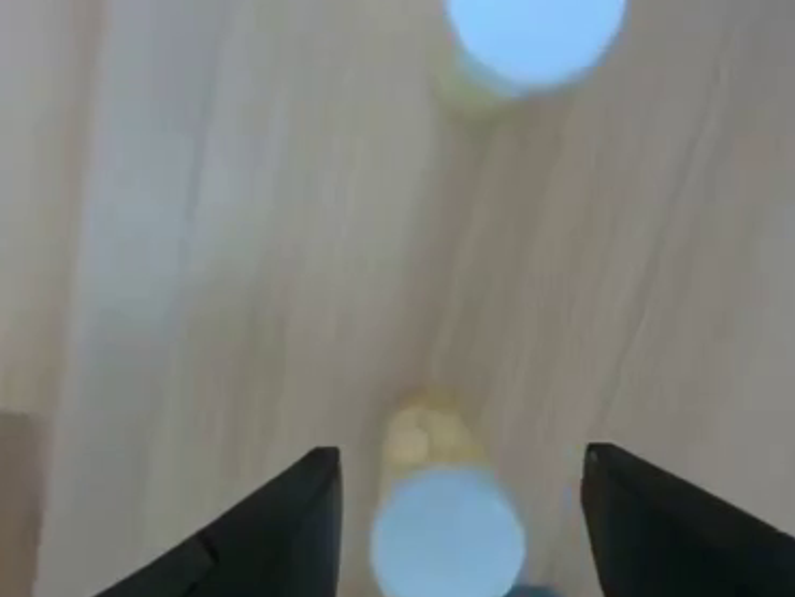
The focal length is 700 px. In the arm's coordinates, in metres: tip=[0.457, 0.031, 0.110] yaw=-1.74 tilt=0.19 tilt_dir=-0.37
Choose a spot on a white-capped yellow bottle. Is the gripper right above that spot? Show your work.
White-capped yellow bottle: pixel (443, 527)
Going straight down, the gripper lands at: (458, 466)
Error right in the image ≈ -0.002 m
Error up in the image ≈ -0.010 m
Image right, in the arm's axes = (cos(yaw), sin(yaw)) = (cos(-1.74), sin(-1.74)) = (-0.168, -0.986)
Image up, in the arm's axes = (-sin(yaw), cos(yaw)) = (0.986, -0.168)
Move = error right × image right + error up × image up = -0.002 × (-0.168, -0.986) + (-0.010) × (0.986, -0.168) = (-0.010, 0.004) m
New position = tip + move = (0.457, 0.031) + (-0.010, 0.004) = (0.447, 0.035) m
Distance to move = √((-0.010)² + 0.004²) = 0.011 m
Lined up (within 0.02 m)? 0.011 < 0.02, so yes
